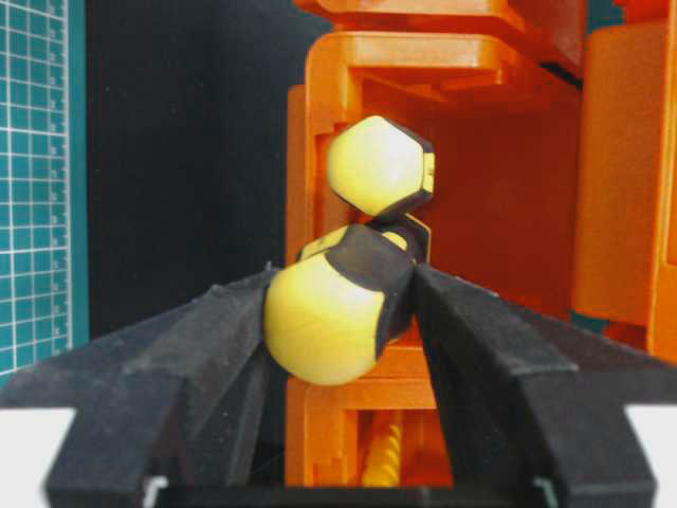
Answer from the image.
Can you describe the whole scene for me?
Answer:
A dark two-fingered gripper is holding a yellow and black object over an orange plastic bin, with a similar hexagonal-ended object just beyond it. More orange bins are around it, and one nearer the gripper has a twisted yellow item inside. To the left are a dark surface and a green mat with a white grid.
Say the depth of point (240,202).
Answer:
0.408 meters.
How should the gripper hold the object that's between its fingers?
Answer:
Firmly, by its opposite sides.
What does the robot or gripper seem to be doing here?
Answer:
It seems to be picking up a yellow and black object from an orange bin, or putting it in.
Let me know the depth of the spot seen at (333,313).
Answer:
0.140 meters.
How far does point (648,329) lie from the point of view of this shot?
Answer:
0.175 meters.
